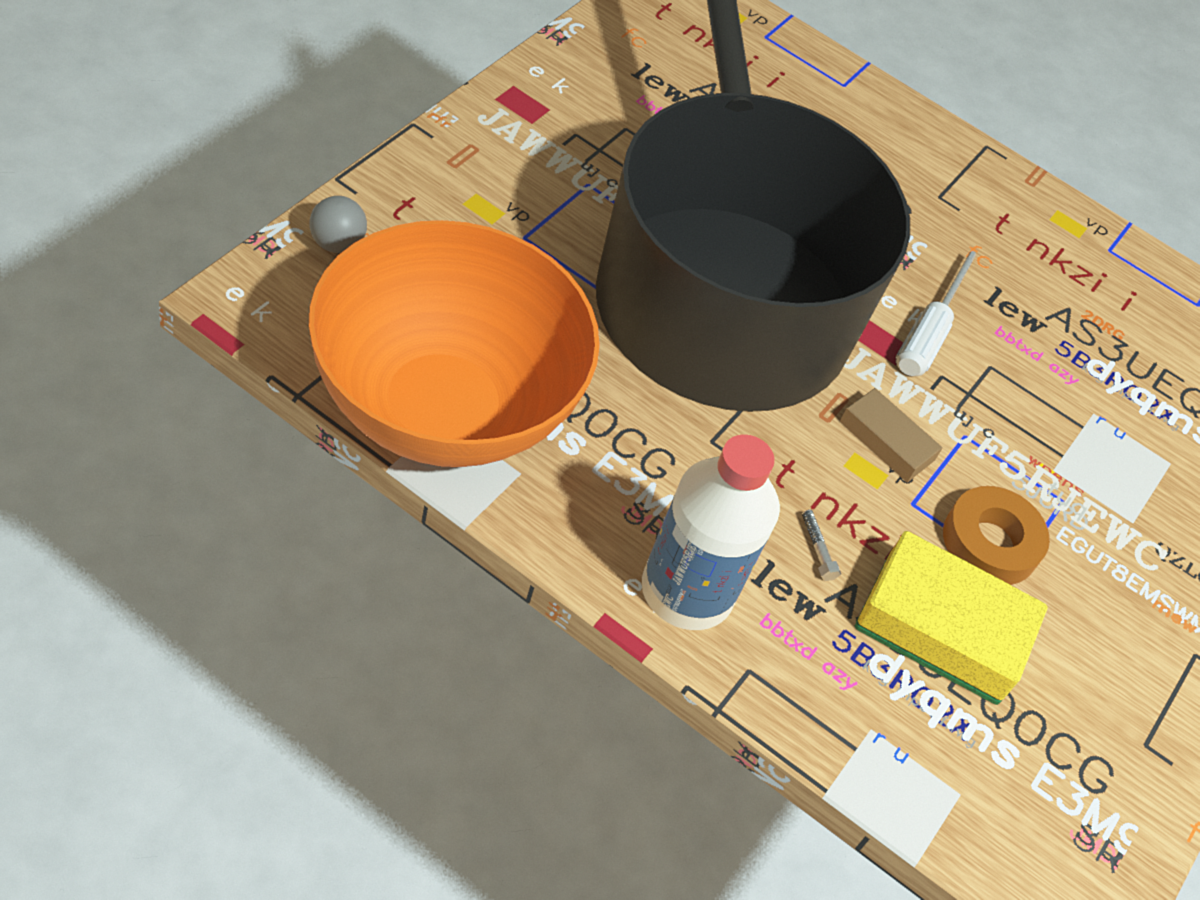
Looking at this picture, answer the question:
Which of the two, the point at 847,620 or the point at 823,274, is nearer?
the point at 847,620

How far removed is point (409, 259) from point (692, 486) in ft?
0.90

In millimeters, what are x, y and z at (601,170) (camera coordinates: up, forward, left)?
(215, 1204, -1)

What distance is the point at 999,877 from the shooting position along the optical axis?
917 millimetres

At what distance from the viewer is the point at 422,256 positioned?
104.7cm

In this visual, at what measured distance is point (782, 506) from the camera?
1.05 meters

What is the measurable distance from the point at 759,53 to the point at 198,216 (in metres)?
0.85

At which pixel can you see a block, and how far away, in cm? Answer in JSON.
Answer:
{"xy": [891, 434], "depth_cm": 108.0}

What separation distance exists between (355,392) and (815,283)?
366 mm

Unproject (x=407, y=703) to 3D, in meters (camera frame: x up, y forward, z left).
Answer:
(-0.255, 1.574, 0.194)

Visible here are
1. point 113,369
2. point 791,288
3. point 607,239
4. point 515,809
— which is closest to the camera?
point 607,239

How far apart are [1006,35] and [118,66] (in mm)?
1329

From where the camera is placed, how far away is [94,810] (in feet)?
4.76

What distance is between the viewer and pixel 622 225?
1.04 metres

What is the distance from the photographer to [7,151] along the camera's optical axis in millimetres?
1903

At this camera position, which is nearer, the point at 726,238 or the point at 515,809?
the point at 726,238

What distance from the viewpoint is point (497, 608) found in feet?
5.44

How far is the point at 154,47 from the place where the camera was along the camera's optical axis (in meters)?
2.06
